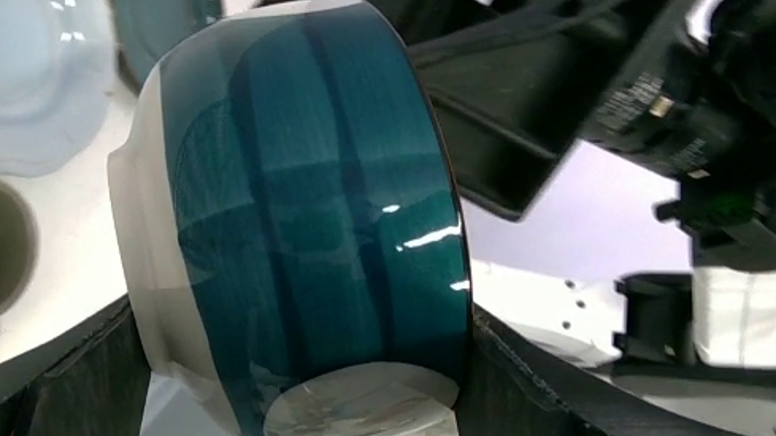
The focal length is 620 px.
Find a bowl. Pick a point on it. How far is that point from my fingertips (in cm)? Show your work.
Where the fingertips would meet: pixel (303, 306), depth: about 14.9 cm
Bowl: pixel (300, 198), depth: about 11.0 cm
Ahead = object depth - fingertip depth = 11.0 - 14.9 = -3.9 cm
Right of the fingertips: about 0.1 cm
Down from the fingertips: about -2.4 cm
Total distance = sqrt(ahead^2 + right^2 + down^2) = sqrt((-3.9)^2 + 0.1^2 + (-2.4)^2) = 4.6 cm
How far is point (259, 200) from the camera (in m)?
0.110
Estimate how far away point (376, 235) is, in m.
0.111
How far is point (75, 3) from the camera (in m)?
0.367
